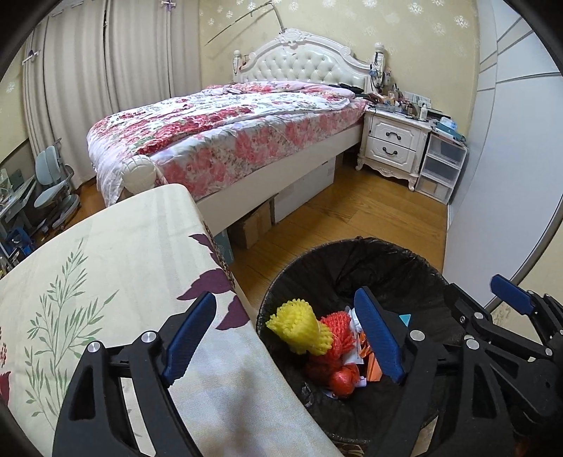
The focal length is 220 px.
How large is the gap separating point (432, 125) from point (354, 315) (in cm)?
161.0

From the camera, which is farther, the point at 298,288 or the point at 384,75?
the point at 384,75

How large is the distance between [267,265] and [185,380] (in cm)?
87.6

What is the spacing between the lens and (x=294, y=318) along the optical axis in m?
0.205

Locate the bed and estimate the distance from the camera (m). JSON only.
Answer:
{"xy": [229, 134], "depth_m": 0.623}

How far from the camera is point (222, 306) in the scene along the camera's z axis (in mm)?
161

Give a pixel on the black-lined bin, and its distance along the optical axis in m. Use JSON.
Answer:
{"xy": [352, 253], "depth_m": 0.310}

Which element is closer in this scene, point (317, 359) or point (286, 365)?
point (286, 365)

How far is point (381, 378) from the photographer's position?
230mm

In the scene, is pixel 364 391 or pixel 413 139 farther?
pixel 413 139

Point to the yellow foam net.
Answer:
(299, 330)

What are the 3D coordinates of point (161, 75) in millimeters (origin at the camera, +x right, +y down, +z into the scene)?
(-1552, -2067, 1853)

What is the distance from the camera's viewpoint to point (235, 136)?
641mm

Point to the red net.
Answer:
(338, 327)

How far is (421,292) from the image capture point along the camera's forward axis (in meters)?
0.268

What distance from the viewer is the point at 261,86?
4.658ft

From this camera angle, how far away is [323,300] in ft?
1.030

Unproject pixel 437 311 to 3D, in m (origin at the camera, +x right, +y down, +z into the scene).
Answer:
(0.219, 0.107, 0.233)

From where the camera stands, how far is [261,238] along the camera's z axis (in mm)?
1113

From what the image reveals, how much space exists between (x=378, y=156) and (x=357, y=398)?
5.517 ft

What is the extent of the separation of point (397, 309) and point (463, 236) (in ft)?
2.769
